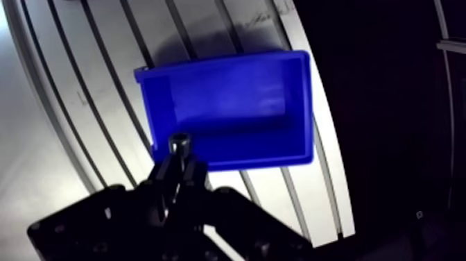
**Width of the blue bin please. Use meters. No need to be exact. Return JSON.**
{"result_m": 0.10}

